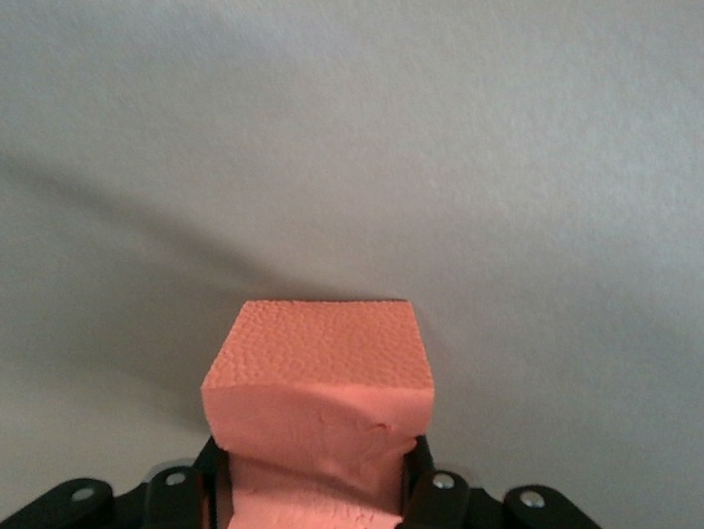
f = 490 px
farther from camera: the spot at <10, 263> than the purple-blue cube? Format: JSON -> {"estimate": null}
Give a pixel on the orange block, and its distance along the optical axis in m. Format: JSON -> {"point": [316, 399], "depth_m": 0.124}
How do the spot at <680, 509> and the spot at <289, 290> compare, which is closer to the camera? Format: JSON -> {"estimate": "spot at <289, 290>"}
